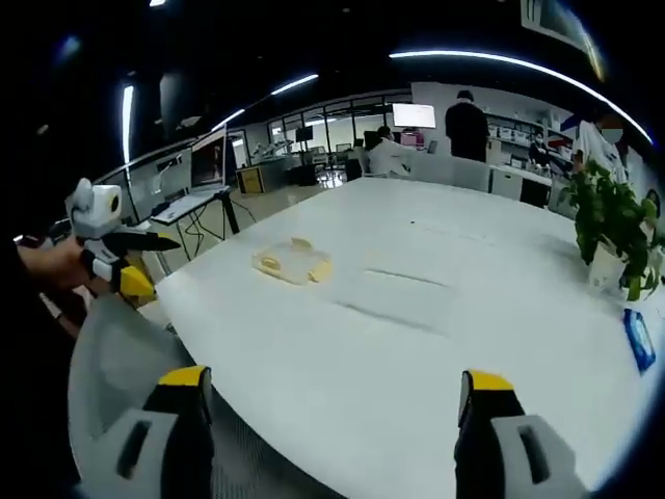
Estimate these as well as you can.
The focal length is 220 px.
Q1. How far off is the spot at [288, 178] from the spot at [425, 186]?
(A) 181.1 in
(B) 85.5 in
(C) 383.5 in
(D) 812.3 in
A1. (A) 181.1 in

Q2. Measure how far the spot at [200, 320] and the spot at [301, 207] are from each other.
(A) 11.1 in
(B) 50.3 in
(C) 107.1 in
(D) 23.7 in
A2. (D) 23.7 in

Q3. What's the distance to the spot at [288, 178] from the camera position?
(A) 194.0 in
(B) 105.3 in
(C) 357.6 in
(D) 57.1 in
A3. (A) 194.0 in

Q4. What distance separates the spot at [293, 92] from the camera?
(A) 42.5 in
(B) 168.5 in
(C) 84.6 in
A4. (B) 168.5 in

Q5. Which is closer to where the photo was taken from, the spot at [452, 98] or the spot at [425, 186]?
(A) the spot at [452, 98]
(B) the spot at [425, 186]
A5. (B) the spot at [425, 186]

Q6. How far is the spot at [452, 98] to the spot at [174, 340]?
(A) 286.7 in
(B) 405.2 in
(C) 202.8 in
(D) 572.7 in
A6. (C) 202.8 in

